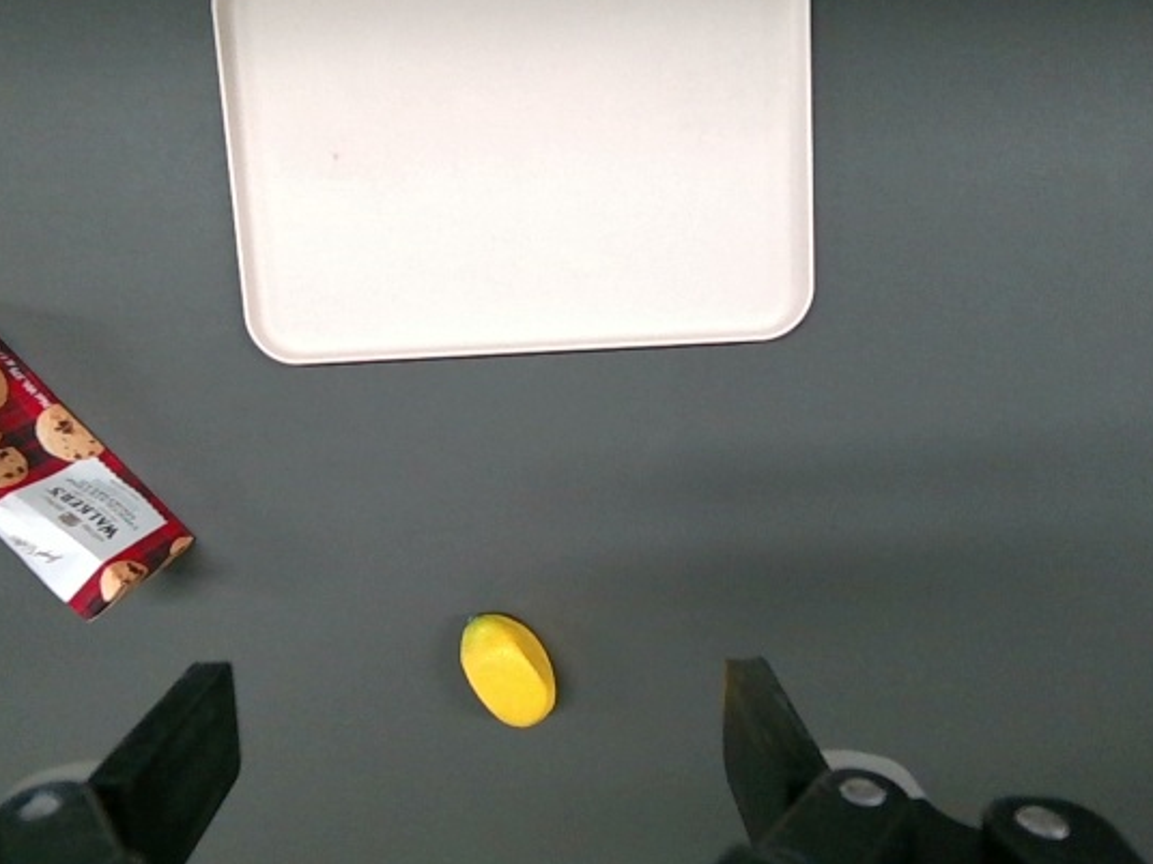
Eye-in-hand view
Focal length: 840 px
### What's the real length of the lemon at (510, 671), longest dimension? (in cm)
around 8.5 centimeters

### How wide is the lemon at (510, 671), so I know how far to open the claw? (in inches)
It measures about 2.2 inches.

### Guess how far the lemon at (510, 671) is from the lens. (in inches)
Somewhere near 21.9 inches.

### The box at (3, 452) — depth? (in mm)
The box at (3, 452) sits about 536 millimeters away.

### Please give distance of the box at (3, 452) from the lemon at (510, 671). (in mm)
My estimate is 360 millimeters.

